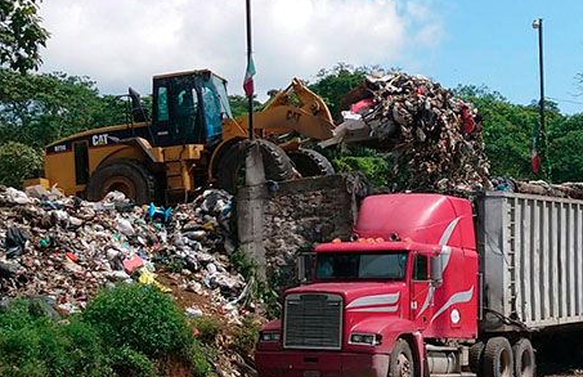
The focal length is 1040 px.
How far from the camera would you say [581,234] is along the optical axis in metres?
18.1

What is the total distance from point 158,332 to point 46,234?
456 cm

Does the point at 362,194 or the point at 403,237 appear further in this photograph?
the point at 362,194

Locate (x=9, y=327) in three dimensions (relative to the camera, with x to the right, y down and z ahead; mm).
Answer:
(-3789, 1870, 14041)

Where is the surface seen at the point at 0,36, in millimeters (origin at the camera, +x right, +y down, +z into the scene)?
(-2385, -1246, 8596)

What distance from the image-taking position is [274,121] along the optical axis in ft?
71.9

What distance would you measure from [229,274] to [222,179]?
8.57 feet

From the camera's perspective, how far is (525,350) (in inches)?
638

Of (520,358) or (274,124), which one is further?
(274,124)

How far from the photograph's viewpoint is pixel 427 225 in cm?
1466

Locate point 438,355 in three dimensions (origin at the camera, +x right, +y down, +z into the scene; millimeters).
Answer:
(2040, 2327, 14342)

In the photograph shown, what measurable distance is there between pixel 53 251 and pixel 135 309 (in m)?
3.88

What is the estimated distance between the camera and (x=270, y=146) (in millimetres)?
20031

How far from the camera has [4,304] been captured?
601 inches

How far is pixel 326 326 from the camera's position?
43.3ft

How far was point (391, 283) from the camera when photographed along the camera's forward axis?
13.8 m

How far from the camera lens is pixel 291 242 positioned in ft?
63.8

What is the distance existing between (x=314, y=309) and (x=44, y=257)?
6269mm

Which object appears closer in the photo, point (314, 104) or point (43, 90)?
point (314, 104)

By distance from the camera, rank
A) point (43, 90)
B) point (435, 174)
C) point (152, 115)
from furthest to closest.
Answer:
point (43, 90), point (152, 115), point (435, 174)

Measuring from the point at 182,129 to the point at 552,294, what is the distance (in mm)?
8907

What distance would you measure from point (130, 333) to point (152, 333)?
304mm

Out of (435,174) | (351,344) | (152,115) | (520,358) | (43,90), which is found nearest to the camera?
(351,344)
